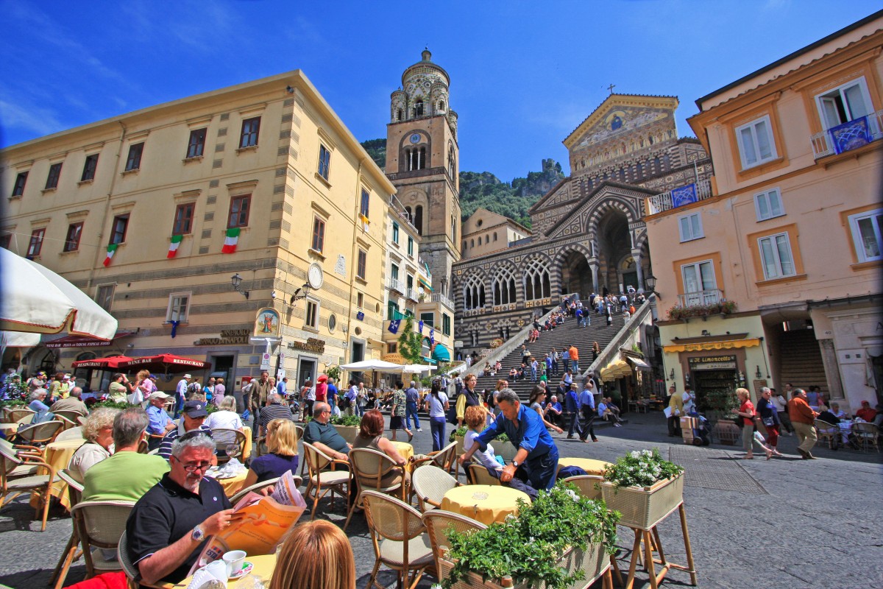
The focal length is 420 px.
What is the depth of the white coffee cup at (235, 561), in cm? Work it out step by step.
Edge pixels: (234, 550), (234, 577)
Physical span ≈ 12.2 cm
Span in the image = 577 - 550 = 27 px
Depth = focal length · physical span / span in the image = 420 · 12.2 / 27 = 189.8 cm
